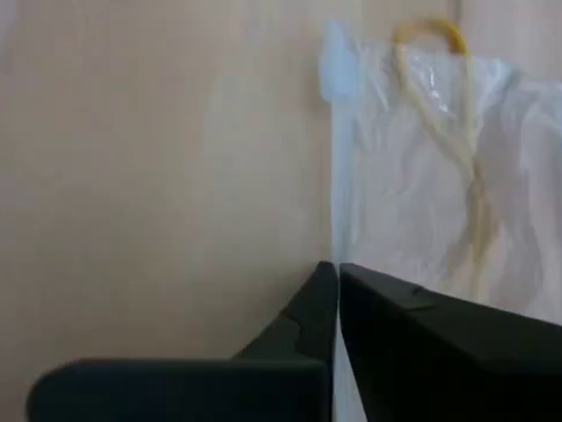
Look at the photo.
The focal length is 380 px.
Check which of point column 422, row 194 and point column 266, row 204 is farther from the camera. Answer: My answer is point column 422, row 194.
Would point column 24, row 165 be farther from the viewpoint than point column 440, row 287? Answer: nope
Of point column 13, row 368 and point column 330, row 225, which is a longer way from the camera? Answer: Point column 330, row 225 is more distant.
How far back from the lens is point column 156, row 46? Answer: Looks like 9.4 cm.
Determine the distance from point column 440, row 287 to point column 156, row 46. Answer: They're about 11.7 cm apart.
